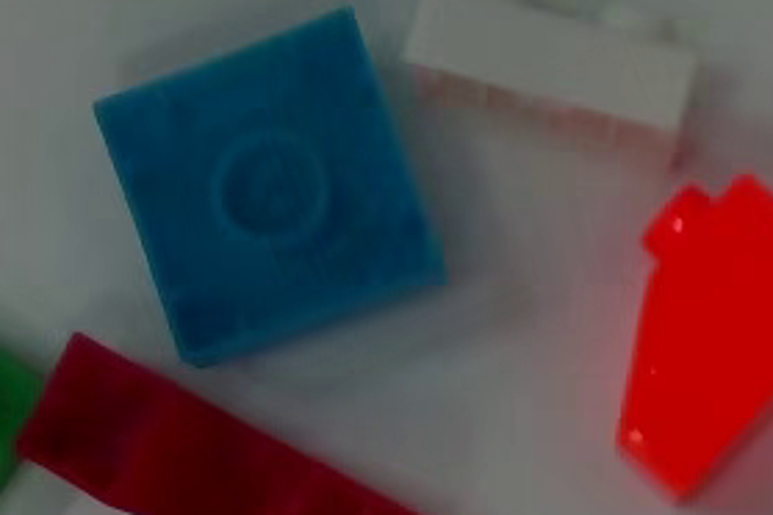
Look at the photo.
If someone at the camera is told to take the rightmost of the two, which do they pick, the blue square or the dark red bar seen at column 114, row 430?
The blue square
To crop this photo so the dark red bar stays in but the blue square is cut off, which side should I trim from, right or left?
Right
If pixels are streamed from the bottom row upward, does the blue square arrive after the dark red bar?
Yes
